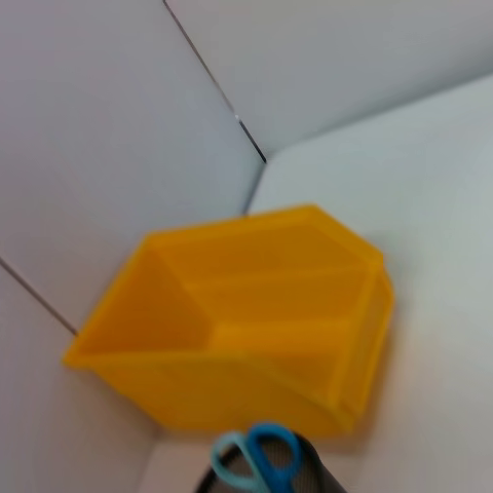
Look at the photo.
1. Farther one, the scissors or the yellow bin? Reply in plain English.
For the scissors versus the yellow bin, the deeper object is the yellow bin.
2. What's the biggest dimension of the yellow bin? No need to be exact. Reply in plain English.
Tip to tip, the yellow bin measures about 237 millimetres.
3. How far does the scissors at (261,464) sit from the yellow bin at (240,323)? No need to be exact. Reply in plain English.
A string stretched from the yellow bin at (240,323) to the scissors at (261,464) would measure 271 millimetres.
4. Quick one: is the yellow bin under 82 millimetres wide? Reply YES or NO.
NO.
